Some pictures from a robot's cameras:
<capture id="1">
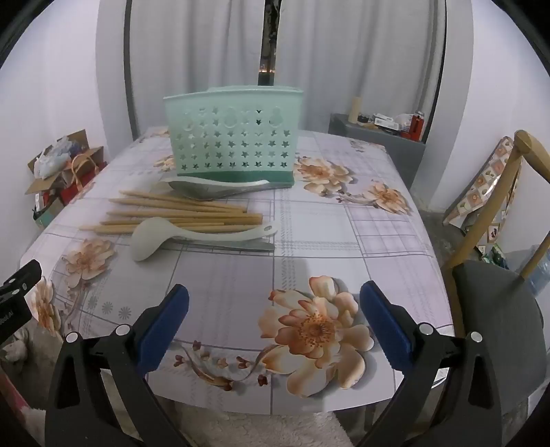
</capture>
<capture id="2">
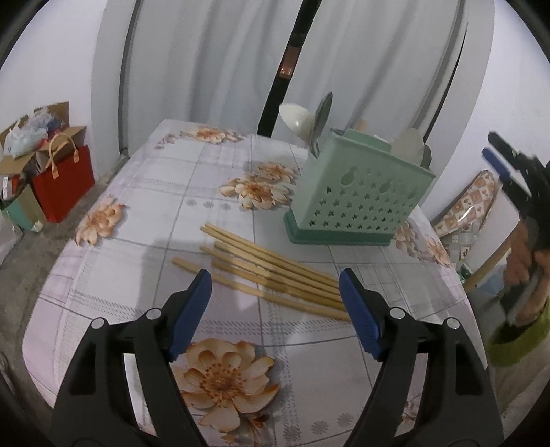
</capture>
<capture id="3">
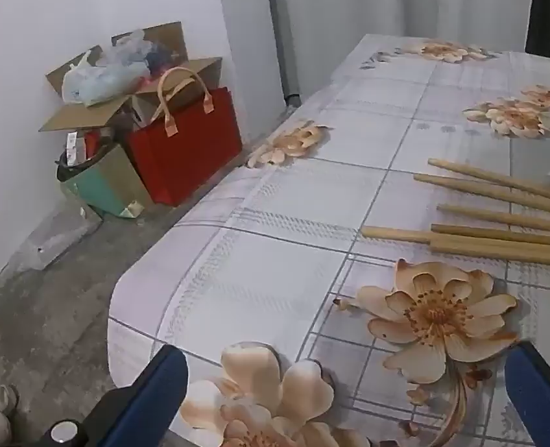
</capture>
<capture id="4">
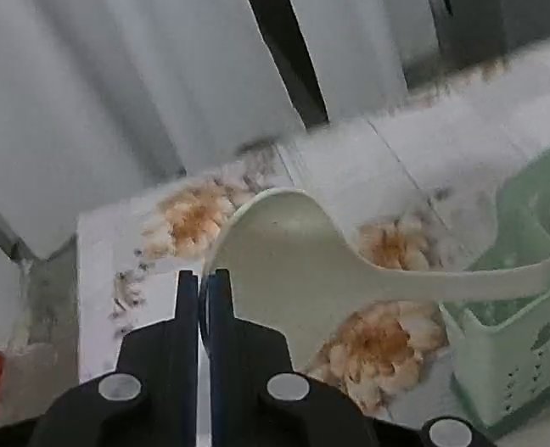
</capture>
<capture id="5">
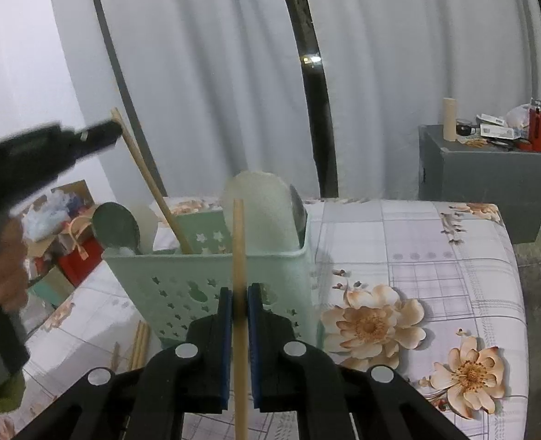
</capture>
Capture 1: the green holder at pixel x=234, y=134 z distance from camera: 264 millimeters
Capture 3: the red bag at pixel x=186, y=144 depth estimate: 1198 millimeters
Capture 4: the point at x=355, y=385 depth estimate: 352 millimeters
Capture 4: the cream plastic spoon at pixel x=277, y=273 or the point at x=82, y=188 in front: the cream plastic spoon at pixel x=277, y=273
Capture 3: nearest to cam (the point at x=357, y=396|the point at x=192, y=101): the point at x=357, y=396
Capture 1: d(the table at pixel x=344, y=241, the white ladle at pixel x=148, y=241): 221 millimeters
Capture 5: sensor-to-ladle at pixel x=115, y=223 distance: 249 millimeters
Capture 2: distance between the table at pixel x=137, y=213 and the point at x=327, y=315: 256 millimeters
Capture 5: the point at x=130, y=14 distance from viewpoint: 957 millimeters
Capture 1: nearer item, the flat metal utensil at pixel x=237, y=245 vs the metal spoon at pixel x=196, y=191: the flat metal utensil
